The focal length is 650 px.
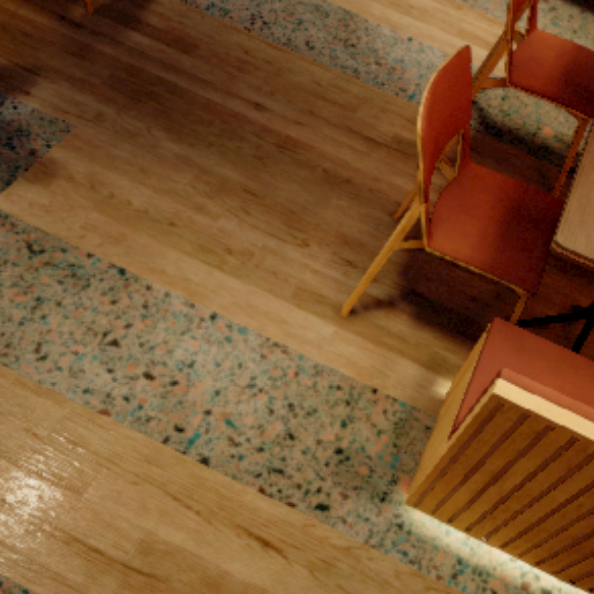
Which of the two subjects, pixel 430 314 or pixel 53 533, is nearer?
pixel 53 533

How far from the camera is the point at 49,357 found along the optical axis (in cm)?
216

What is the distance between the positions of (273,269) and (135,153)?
77cm

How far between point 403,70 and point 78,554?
259 cm

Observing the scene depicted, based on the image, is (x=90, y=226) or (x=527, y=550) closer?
(x=527, y=550)

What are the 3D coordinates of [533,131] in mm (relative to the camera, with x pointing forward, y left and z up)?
(3117, -1171, 804)

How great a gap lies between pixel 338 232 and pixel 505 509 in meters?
1.29

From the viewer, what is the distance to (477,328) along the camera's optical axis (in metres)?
2.40

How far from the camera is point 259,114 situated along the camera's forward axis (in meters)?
2.94

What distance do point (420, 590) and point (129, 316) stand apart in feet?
4.24

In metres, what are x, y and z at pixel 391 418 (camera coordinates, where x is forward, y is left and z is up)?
(2.15, -0.33, -0.41)

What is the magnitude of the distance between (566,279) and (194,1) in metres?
2.26

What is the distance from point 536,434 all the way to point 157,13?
2.77 m

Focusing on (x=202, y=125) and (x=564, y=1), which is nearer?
(x=202, y=125)

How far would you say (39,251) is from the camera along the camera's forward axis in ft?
7.86

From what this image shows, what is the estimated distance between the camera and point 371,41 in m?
3.36

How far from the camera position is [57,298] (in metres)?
2.29

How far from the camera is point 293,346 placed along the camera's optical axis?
2.28m

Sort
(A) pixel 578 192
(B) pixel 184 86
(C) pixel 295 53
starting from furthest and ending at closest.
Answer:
(C) pixel 295 53 > (B) pixel 184 86 > (A) pixel 578 192

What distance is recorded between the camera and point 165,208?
2571 mm

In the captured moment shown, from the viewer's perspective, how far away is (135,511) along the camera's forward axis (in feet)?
6.25

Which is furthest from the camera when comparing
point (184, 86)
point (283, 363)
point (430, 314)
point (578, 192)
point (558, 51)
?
point (184, 86)

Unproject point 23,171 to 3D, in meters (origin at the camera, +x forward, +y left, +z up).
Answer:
(2.60, 1.01, 0.46)
